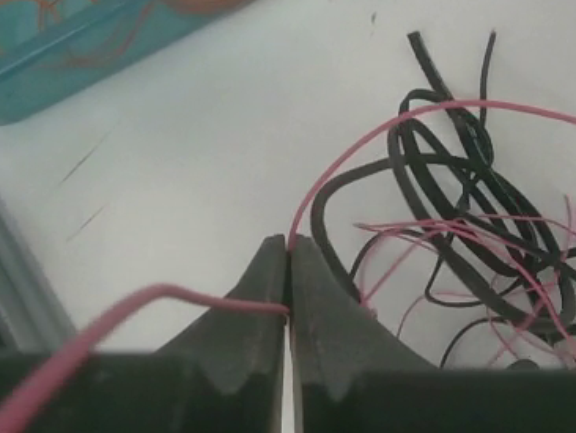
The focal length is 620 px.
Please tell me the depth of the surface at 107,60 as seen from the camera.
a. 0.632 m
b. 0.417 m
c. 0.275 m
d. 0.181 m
b
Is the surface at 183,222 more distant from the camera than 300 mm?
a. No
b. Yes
b
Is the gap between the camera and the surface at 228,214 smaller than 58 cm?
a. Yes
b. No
a
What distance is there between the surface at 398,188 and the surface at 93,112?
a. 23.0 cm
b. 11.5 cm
a
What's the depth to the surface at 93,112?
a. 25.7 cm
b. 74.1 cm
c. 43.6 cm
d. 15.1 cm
c
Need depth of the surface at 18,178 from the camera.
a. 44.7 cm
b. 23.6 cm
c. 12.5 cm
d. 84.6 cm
a
